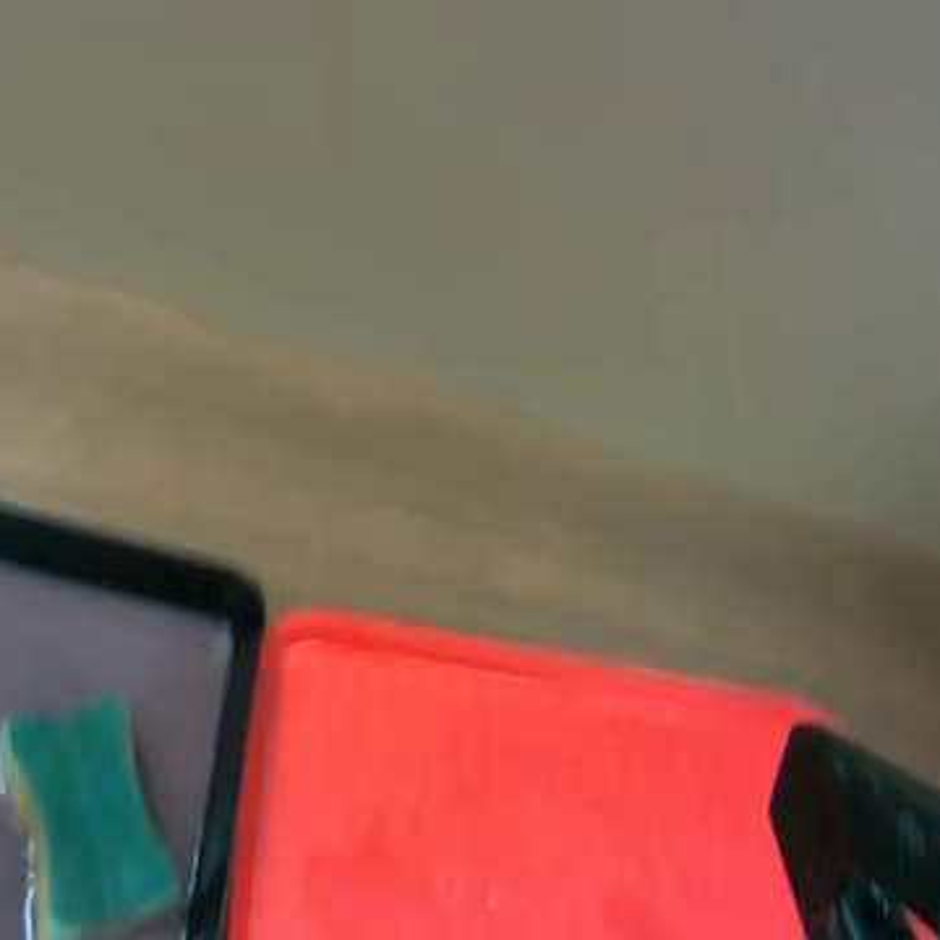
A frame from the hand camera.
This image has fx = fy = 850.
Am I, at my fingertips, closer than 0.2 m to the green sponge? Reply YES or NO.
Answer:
NO
